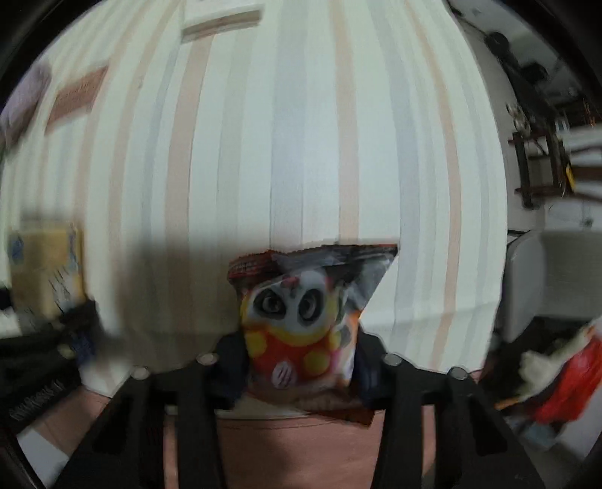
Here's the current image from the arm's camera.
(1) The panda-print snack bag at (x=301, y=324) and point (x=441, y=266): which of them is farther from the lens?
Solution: Point (x=441, y=266), I'd say.
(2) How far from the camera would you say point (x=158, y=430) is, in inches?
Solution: 1.9 inches, roughly.
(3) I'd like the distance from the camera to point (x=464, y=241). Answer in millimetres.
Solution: 139 millimetres, roughly.
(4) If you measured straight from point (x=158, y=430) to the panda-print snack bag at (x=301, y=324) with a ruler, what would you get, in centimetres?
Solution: Looks like 6.5 centimetres.
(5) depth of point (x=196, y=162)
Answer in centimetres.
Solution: The depth is 10.9 centimetres.
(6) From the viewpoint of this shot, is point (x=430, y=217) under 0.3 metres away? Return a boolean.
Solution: true
